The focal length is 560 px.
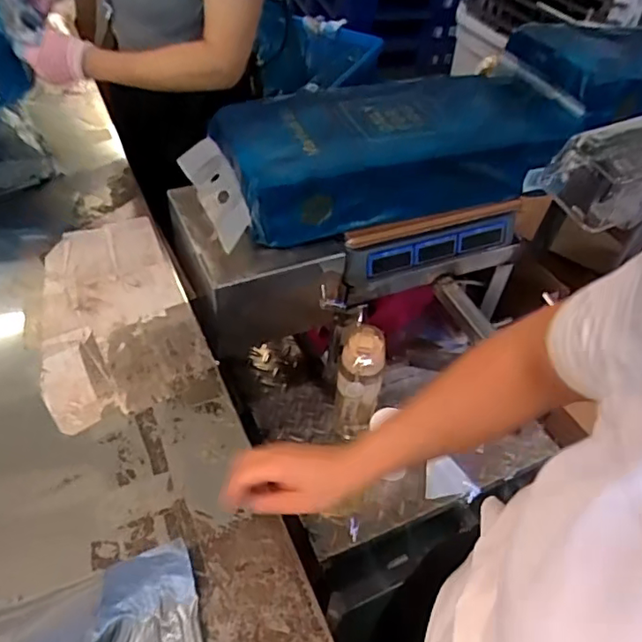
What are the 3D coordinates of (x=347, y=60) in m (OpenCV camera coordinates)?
(0.110, -1.063, 2.304)

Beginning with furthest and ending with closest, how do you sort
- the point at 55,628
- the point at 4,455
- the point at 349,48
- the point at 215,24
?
1. the point at 349,48
2. the point at 215,24
3. the point at 4,455
4. the point at 55,628

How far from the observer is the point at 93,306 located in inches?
30.99

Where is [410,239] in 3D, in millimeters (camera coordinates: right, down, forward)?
(137, -125, 865)

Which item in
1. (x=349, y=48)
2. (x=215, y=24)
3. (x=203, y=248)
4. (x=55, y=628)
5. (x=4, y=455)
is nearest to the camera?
(x=55, y=628)

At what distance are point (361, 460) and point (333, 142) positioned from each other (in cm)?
46.6

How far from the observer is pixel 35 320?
2.592 ft

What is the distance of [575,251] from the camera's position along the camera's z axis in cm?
167.1

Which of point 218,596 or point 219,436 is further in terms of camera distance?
point 219,436

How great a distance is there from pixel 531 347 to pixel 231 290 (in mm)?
423

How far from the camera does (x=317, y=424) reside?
40.17 inches

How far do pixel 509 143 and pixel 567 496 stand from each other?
73.1cm

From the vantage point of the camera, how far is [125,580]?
511 mm

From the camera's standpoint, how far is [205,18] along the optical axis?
0.865m

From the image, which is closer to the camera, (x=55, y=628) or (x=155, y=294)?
(x=55, y=628)

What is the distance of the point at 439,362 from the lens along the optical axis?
3.291 ft

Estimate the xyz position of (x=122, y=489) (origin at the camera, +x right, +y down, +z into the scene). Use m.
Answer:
(-0.219, 0.186, 0.622)

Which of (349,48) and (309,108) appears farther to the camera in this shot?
(349,48)

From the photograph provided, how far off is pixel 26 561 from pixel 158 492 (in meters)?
0.138

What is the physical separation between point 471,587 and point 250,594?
240 mm

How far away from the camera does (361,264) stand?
84.5 centimetres

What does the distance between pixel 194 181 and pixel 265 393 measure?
0.406 m

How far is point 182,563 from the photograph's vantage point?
0.532 metres
